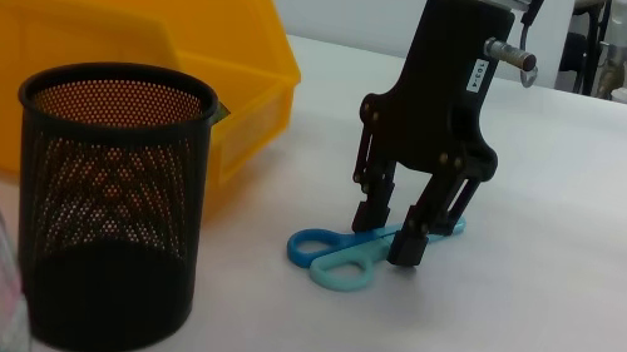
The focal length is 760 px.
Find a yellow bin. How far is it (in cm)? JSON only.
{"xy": [40, 4], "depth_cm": 41.6}
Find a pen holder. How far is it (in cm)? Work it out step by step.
Position in the image: (115, 134)
Edges: (20, 208), (201, 208)
Apparent size = 201 − 20 = 181 px
Physical size ≈ 7.4 cm
Depth = focal length × physical size ÷ apparent size = 760 × 7.4 ÷ 181 = 31.1 cm
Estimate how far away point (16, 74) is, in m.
0.438
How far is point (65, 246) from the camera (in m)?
0.312
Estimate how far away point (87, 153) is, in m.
0.298
